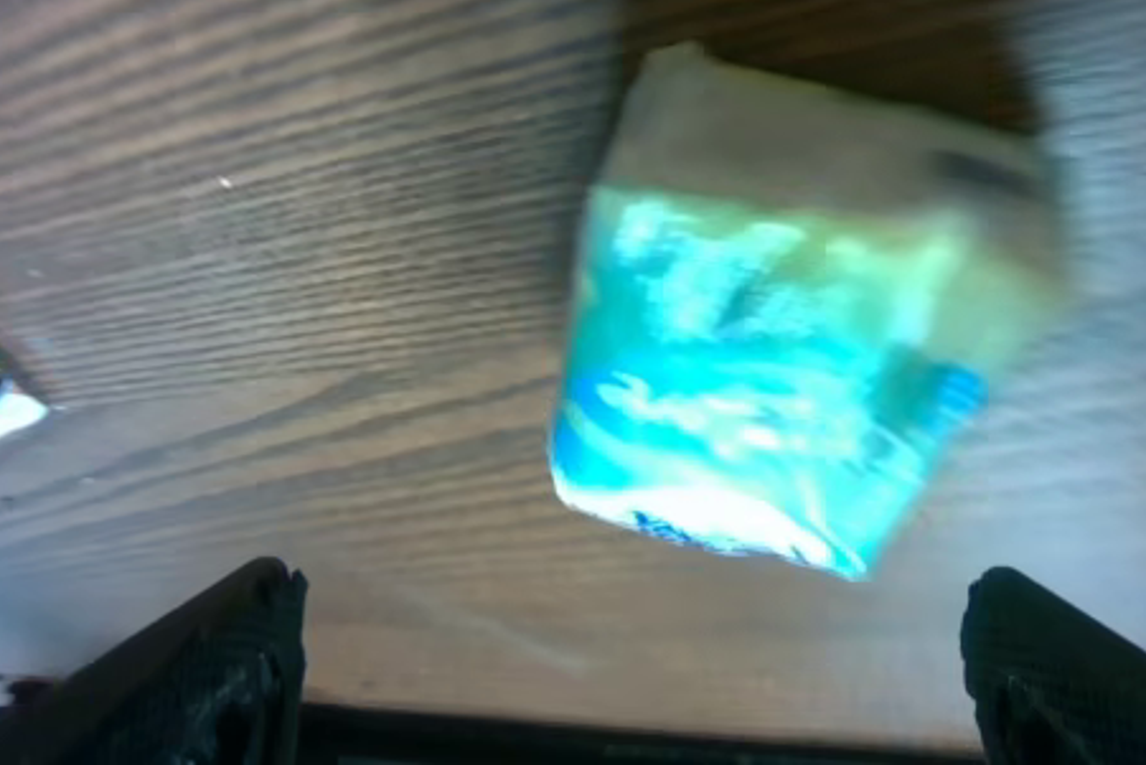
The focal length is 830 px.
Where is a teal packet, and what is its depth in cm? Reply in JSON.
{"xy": [819, 285], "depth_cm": 8.4}
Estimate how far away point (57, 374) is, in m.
0.18
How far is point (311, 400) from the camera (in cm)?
17.2
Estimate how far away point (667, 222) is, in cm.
7.9
